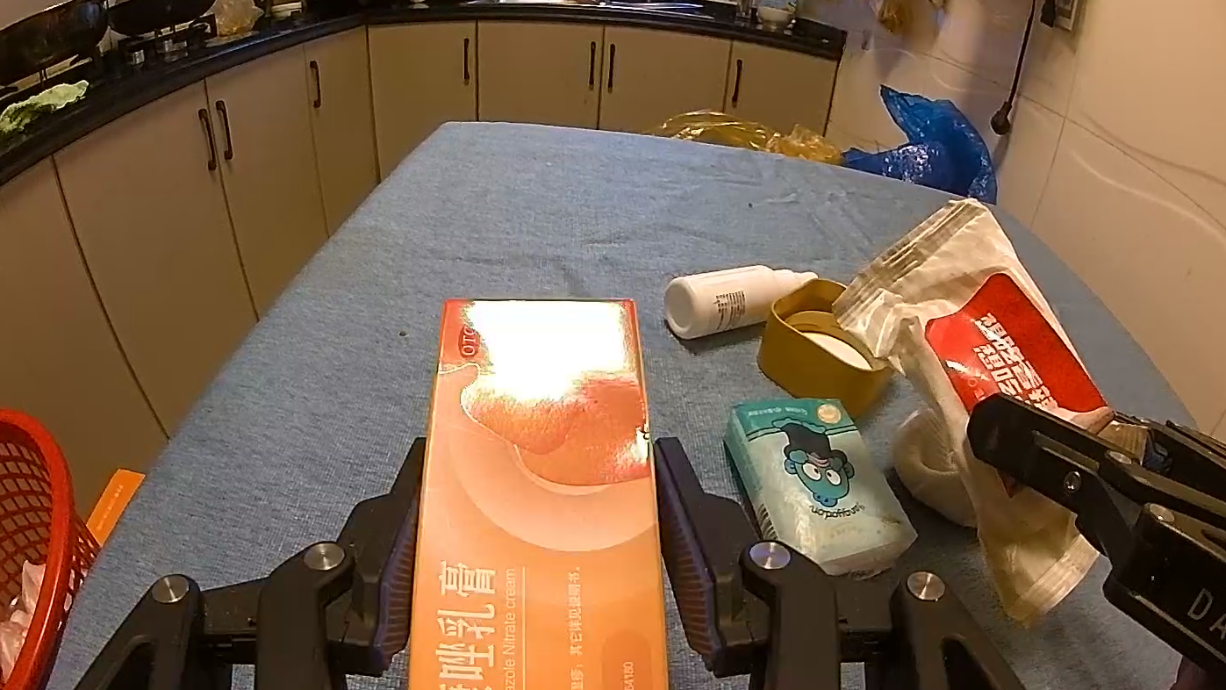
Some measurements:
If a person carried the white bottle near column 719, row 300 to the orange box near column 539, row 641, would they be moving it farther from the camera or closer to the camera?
Closer.
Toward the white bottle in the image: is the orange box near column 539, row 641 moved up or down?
Up.
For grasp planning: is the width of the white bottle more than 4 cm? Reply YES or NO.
NO.
